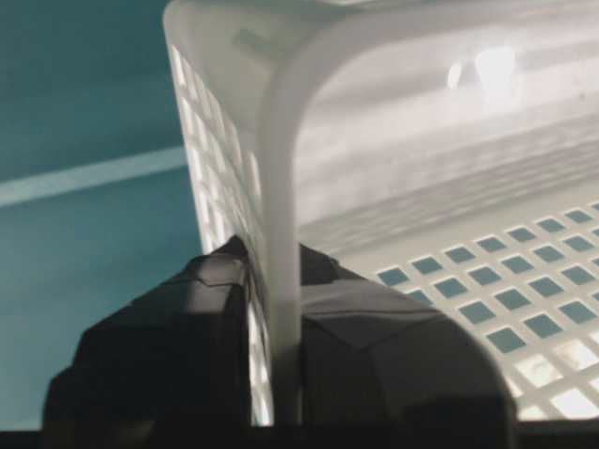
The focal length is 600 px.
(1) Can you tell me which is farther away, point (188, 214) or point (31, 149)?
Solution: point (188, 214)
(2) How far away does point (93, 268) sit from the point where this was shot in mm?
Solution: 364 millimeters
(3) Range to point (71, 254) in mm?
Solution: 354 millimeters
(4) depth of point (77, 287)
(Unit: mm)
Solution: 365 millimeters
